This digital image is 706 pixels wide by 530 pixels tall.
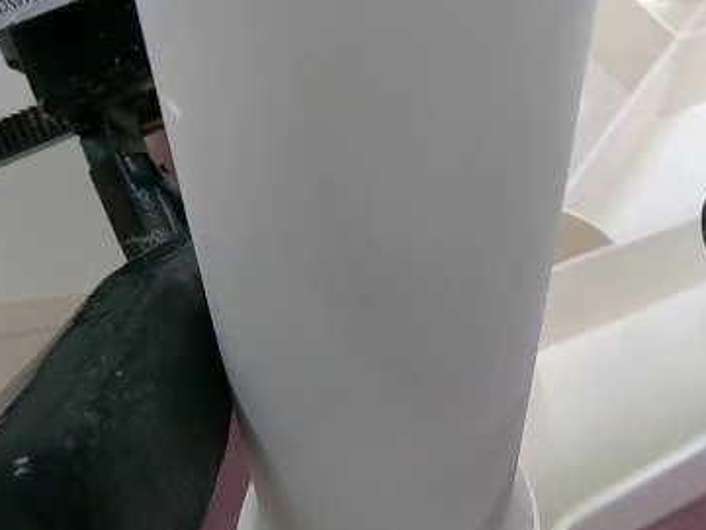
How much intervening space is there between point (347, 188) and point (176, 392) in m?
0.03

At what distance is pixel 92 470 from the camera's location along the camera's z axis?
6.4cm

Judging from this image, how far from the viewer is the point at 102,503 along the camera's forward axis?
0.07 metres

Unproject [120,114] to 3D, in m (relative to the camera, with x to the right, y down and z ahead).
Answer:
(-0.048, -0.031, 0.167)

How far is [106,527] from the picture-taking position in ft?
0.22

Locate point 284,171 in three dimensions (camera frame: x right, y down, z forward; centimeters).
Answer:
(-0.5, -0.7, 6.1)

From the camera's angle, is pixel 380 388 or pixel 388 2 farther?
pixel 380 388

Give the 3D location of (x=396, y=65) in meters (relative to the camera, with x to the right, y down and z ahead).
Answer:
(0.003, -0.014, 0.054)

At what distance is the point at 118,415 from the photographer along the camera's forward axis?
0.221 ft

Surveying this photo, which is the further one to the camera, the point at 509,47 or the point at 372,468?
the point at 372,468

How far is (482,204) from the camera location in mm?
63

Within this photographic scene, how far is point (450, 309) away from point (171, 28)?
3.3 cm

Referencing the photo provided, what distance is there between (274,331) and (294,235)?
1.2 centimetres

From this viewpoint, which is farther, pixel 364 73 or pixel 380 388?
pixel 380 388

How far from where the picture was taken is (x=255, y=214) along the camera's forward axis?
6.4cm

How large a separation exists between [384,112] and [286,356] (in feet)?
0.09

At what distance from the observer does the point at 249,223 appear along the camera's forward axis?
0.07 metres

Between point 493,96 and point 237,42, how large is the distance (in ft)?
0.06

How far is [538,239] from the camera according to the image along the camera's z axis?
0.07 meters

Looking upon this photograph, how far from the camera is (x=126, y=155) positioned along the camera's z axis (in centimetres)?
16.7

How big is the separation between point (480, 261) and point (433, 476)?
29 mm
